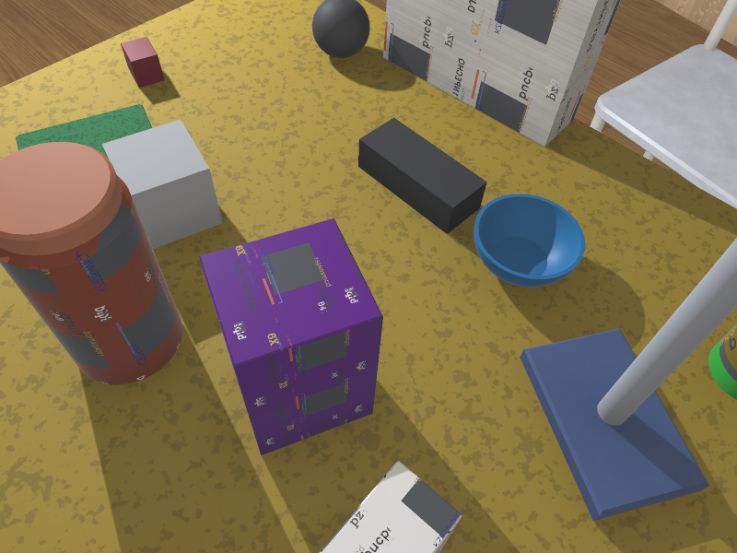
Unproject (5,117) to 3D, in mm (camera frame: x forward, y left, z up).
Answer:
(541, 325, 142)

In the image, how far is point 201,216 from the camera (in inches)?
18.15

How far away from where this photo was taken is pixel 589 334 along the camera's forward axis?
0.43 meters

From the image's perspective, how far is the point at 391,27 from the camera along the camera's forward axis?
22.84 inches

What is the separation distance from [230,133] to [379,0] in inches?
82.35

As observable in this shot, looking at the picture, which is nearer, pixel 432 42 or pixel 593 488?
pixel 593 488

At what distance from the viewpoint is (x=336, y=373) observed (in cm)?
32.3

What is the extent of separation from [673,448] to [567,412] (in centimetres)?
6.5

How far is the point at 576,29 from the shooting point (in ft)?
1.50

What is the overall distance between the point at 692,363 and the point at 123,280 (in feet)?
1.22

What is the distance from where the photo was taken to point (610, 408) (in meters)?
0.36

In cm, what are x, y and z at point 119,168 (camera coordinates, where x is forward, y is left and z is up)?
(42.7, 17.6, 7.6)

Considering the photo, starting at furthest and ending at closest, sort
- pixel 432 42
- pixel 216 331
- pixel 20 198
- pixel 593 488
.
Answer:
pixel 432 42 > pixel 216 331 > pixel 593 488 > pixel 20 198

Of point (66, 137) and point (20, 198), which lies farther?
point (66, 137)

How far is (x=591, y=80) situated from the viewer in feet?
7.01

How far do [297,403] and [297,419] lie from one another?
22 mm

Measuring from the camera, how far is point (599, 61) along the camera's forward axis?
2.21m
